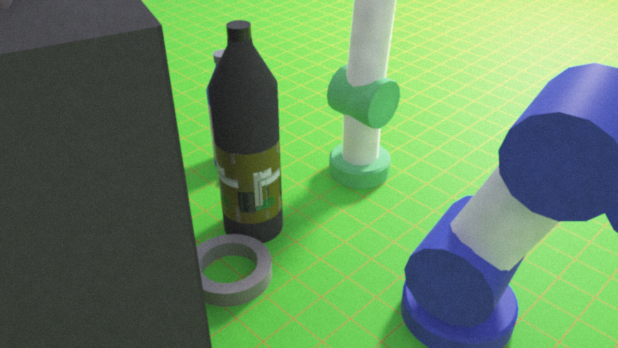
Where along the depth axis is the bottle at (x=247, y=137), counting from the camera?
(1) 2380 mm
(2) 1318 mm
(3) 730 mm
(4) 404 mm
3
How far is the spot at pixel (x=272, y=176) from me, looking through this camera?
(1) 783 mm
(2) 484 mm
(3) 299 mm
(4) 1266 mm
1
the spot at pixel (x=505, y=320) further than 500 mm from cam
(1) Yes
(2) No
1
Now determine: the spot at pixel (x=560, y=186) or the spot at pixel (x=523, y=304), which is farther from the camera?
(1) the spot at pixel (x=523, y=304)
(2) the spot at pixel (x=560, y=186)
1
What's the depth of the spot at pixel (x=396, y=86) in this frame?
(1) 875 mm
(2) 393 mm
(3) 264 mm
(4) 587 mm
1
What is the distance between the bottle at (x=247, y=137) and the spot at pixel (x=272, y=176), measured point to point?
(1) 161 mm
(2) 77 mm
2
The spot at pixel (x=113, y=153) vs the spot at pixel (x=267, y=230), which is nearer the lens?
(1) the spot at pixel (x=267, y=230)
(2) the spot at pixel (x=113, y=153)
2
